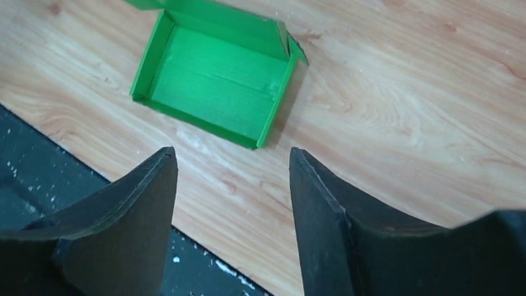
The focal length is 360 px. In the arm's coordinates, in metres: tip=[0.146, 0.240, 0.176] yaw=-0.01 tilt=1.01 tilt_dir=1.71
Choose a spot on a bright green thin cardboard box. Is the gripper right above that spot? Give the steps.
Bright green thin cardboard box: pixel (222, 56)
Spot straight below the gripper: (271, 157)
Gap right in the image: about -0.043 m
Gap up in the image: about 0.090 m
Image right, in the arm's axes = (cos(yaw), sin(yaw)) = (cos(-0.01), sin(-0.01)) = (1.000, -0.010)
Image up, in the arm's axes = (-sin(yaw), cos(yaw)) = (0.010, 1.000)
Move = gap right * image right + gap up * image up = -0.043 * (1.000, -0.010) + 0.090 * (0.010, 1.000) = (-0.042, 0.090) m
Goal = tip + move = (0.146, 0.240) + (-0.042, 0.090) = (0.104, 0.330) m
Length of the move = sqrt((-0.042)^2 + 0.090^2) = 0.099 m
Lined up (within 0.02 m)? 0.099 >= 0.02, so no
